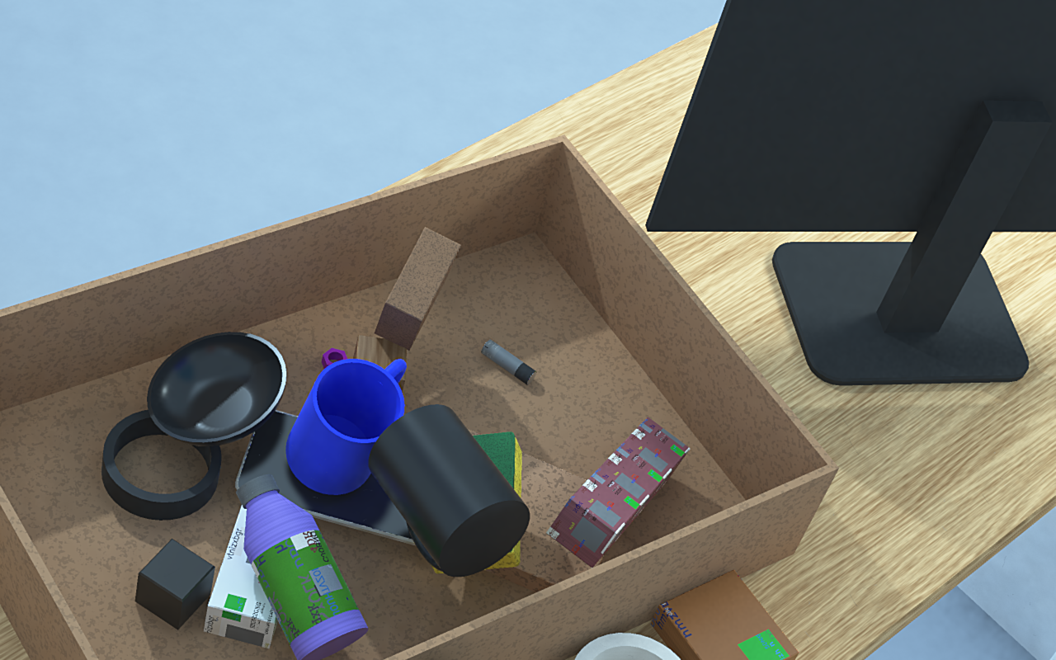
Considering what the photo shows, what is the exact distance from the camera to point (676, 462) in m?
1.71

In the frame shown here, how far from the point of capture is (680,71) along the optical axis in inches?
83.18

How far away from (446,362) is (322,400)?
18.4cm

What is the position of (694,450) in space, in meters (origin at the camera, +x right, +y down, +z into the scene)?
(0.142, 0.103, 1.785)

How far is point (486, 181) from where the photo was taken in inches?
71.19

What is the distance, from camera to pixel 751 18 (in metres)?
1.61

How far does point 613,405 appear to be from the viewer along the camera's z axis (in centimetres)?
179.8

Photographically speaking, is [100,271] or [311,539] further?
[100,271]

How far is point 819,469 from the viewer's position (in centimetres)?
164.3

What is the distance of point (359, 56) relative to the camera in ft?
9.96

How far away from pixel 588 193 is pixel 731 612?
39.8cm

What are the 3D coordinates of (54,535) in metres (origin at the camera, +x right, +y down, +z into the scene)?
(-0.363, 0.157, 1.596)

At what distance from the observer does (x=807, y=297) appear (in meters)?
1.92

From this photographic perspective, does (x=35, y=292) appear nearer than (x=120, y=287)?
No

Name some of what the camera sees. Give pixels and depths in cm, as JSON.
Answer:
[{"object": "box", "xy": [617, 492], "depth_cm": 162.1}, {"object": "monitor", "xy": [877, 158], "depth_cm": 176.6}]

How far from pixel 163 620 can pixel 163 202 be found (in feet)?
4.20

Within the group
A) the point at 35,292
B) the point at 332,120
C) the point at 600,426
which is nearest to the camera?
the point at 600,426

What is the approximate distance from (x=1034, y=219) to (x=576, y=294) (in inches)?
16.39
